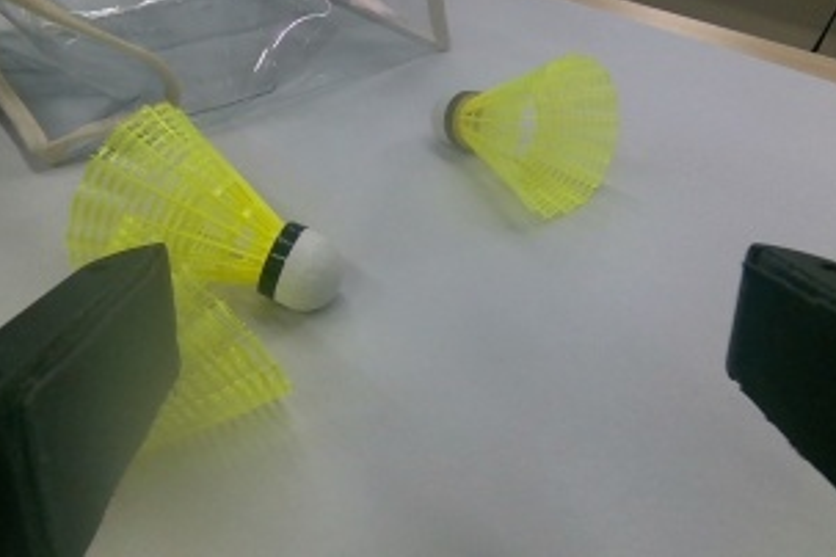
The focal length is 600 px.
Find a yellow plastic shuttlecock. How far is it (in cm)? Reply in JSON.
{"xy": [536, 122], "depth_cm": 26.7}
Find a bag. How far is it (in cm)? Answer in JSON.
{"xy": [202, 1], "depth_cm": 45.0}
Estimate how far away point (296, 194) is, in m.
0.258
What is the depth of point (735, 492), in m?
0.154
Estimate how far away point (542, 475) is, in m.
0.158
